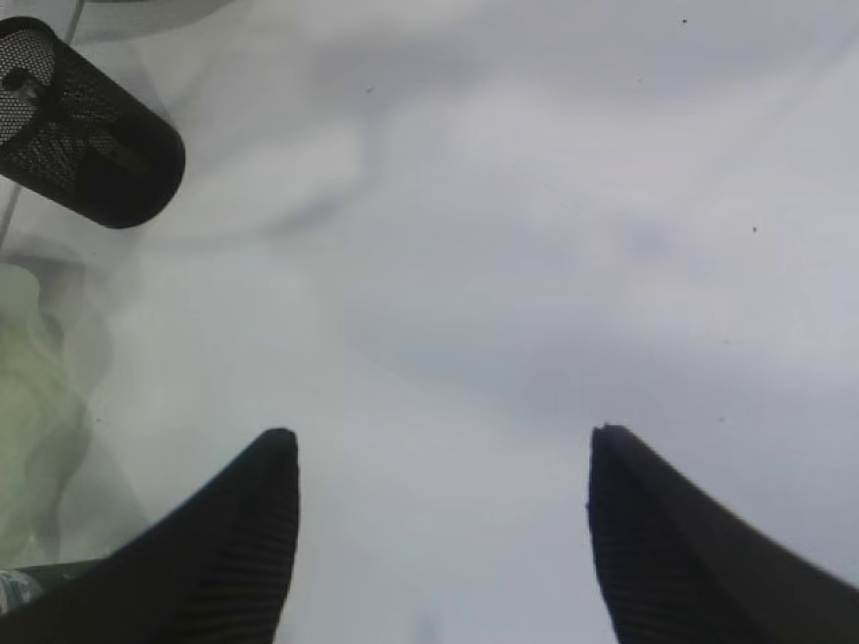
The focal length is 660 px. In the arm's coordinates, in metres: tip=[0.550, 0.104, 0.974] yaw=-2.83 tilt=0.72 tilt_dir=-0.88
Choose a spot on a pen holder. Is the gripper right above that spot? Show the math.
Pen holder: pixel (87, 142)
Where the gripper would land: (571, 488)
Offset right in the image ~ -0.248 m
Offset up in the image ~ 0.185 m
Image right, in the arm's axes = (cos(yaw), sin(yaw)) = (cos(-2.83), sin(-2.83)) = (-0.952, -0.307)
Image up, in the arm's axes = (-sin(yaw), cos(yaw)) = (0.307, -0.952)
Move = offset right * image right + offset up * image up = -0.248 * (-0.952, -0.307) + 0.185 * (0.307, -0.952) = (0.293, -0.100) m
Goal = tip + move = (0.550, 0.104) + (0.293, -0.100) = (0.843, 0.004) m
Distance to move = sqrt(0.293**2 + (-0.100)**2) = 0.310 m
Lined up (within 0.02 m)? 0.310 >= 0.02, so no
